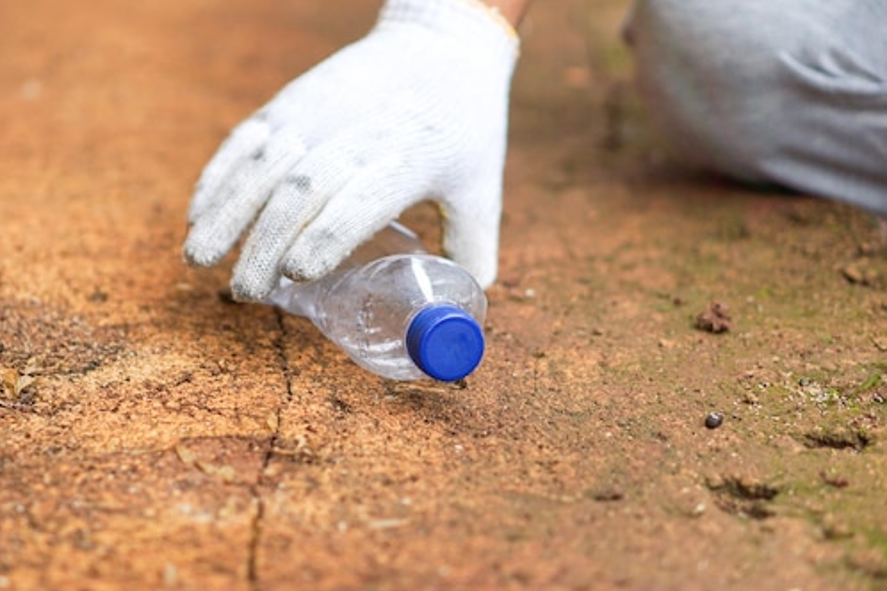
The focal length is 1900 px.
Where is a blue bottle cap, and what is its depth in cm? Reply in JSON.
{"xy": [446, 342], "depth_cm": 70.9}
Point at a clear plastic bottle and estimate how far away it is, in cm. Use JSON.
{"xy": [396, 308], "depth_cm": 76.0}
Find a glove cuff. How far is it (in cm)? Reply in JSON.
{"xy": [446, 11], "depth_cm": 84.6}
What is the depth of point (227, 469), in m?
0.700
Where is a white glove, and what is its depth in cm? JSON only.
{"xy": [369, 148], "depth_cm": 78.6}
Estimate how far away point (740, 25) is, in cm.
92.5
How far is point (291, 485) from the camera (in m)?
0.695
